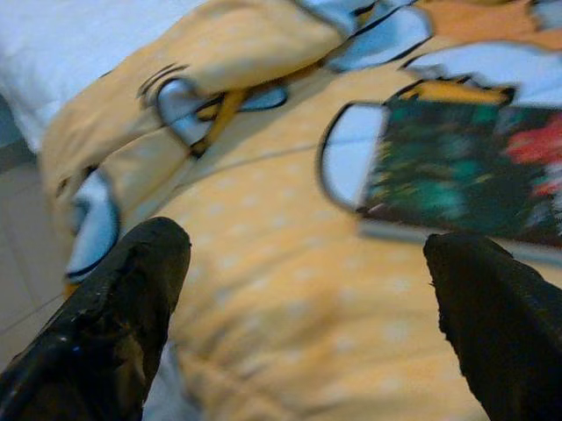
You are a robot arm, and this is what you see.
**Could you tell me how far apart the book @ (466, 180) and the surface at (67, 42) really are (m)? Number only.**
0.630

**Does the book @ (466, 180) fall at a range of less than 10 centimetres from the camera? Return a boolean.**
False

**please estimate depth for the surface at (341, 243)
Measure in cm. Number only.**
22.0

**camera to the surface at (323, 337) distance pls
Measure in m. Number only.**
0.190

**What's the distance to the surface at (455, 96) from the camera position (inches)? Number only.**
11.6

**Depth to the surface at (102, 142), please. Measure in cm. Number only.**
27.5

